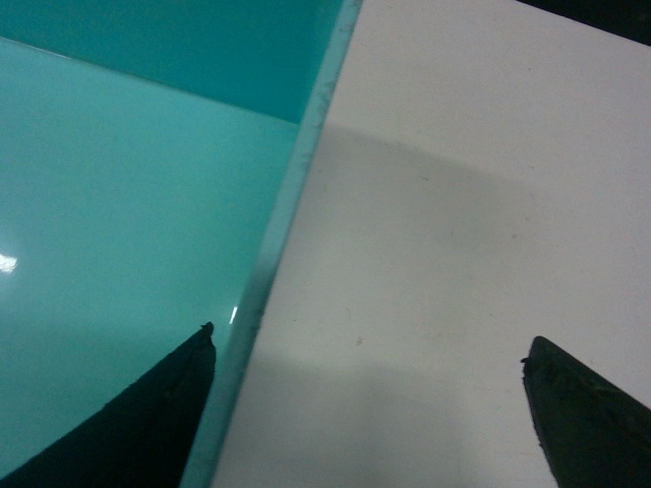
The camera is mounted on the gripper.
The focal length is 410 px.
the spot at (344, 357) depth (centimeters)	15.0
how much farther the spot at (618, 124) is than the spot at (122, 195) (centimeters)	6.7
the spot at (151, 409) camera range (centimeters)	7.2
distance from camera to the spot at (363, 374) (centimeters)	14.9
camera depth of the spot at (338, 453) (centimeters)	13.9
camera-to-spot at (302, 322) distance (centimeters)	15.1
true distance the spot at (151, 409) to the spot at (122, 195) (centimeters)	11.0
